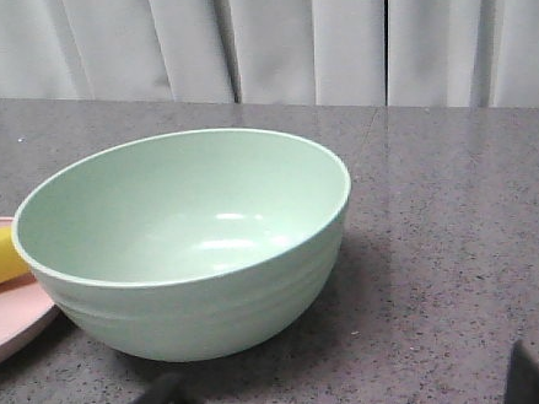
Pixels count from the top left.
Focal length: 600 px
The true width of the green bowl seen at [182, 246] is sixteen centimetres.
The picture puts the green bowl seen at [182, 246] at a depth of forty-six centimetres.
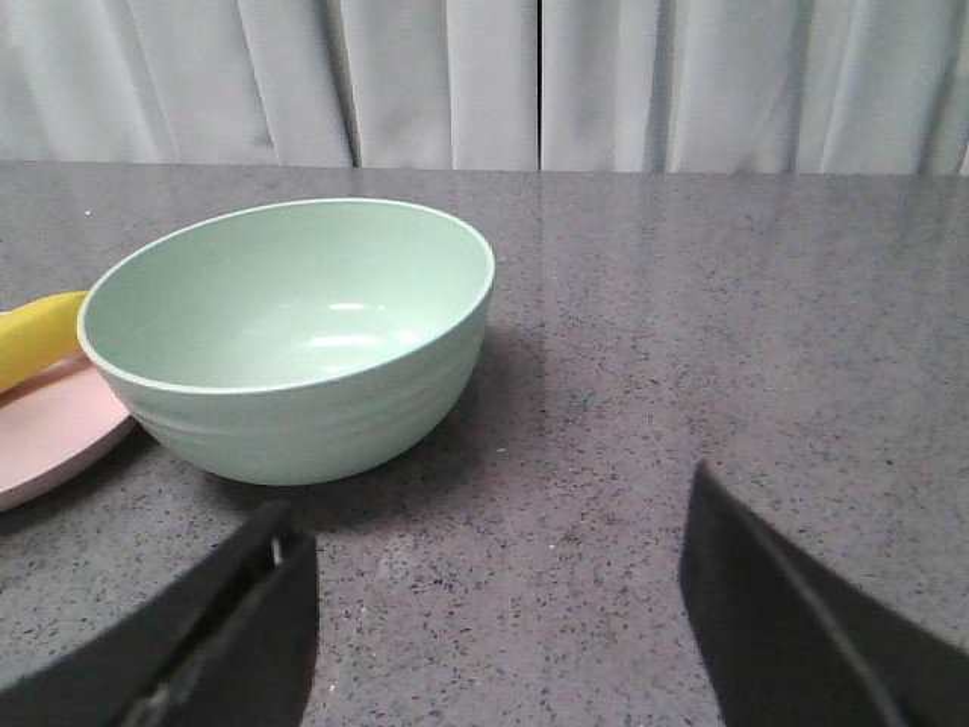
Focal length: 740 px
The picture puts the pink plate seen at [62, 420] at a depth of forty-four centimetres.
